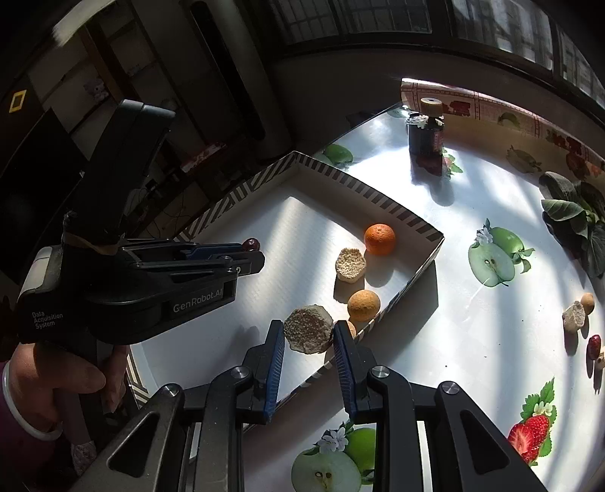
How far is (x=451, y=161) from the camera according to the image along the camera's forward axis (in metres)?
0.277

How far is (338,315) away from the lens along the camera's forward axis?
0.203 m

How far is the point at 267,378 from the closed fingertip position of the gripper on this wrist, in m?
0.053

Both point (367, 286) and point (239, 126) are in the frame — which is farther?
point (239, 126)

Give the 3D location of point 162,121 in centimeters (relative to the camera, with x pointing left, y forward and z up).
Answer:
(5.8, 6.8, 6.0)

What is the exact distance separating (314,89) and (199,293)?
1759 mm

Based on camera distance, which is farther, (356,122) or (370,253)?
(356,122)

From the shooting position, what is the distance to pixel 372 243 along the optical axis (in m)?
0.210

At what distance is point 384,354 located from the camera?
0.177m

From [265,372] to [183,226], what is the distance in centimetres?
171.0

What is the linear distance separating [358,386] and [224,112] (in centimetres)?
194.1

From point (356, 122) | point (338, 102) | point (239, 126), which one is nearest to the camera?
point (356, 122)

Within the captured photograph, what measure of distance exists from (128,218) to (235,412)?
195.7cm

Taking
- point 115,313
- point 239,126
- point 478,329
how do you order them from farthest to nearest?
point 239,126
point 478,329
point 115,313

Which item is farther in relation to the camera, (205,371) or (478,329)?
(205,371)

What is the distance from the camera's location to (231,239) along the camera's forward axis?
0.917 ft

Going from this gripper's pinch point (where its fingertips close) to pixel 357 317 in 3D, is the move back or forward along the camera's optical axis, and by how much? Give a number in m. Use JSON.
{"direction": "forward", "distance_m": 0.053}

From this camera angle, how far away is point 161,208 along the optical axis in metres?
1.340

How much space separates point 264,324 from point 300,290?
1.88 inches

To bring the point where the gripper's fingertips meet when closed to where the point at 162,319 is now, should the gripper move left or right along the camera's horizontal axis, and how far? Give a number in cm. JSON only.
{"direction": "left", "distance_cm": 6.1}

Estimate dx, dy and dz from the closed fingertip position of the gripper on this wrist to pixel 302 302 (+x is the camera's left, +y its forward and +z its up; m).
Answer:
(0.003, 0.089, 0.005)

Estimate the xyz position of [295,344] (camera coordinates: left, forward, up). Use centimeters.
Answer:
(0.5, 11.5, -3.8)

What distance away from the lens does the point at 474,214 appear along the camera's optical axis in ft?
0.721

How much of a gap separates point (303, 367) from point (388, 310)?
0.278 ft

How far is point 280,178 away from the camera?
0.302 meters

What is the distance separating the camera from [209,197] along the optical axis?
156.5cm

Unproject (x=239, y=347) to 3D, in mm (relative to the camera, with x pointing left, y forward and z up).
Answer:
(62, 208, -75)
